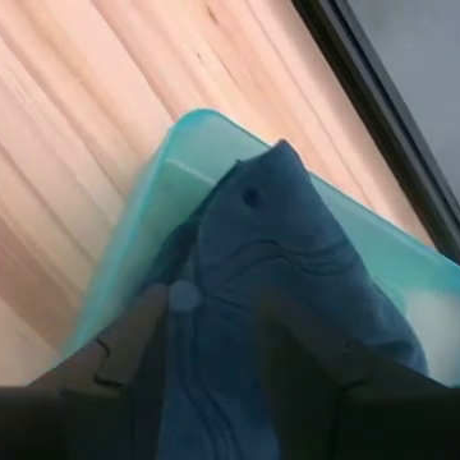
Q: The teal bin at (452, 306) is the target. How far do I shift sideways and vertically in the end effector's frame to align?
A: Right: 18.8 cm / down: 9.9 cm.
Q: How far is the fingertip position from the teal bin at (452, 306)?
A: 26.8 cm.
